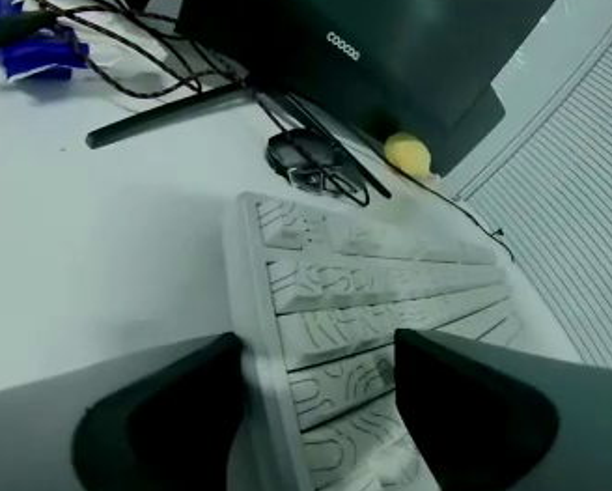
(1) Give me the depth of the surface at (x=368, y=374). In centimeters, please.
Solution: That's 10.0 centimeters.
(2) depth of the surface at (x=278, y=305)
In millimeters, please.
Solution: Depth: 93 millimeters.
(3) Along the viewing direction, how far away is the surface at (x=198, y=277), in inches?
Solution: Around 5.4 inches.
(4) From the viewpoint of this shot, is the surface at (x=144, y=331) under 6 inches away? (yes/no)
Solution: Yes.
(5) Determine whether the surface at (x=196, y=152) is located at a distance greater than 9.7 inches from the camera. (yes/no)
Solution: No.
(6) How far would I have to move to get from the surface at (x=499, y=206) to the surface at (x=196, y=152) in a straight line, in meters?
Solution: About 0.889 meters.
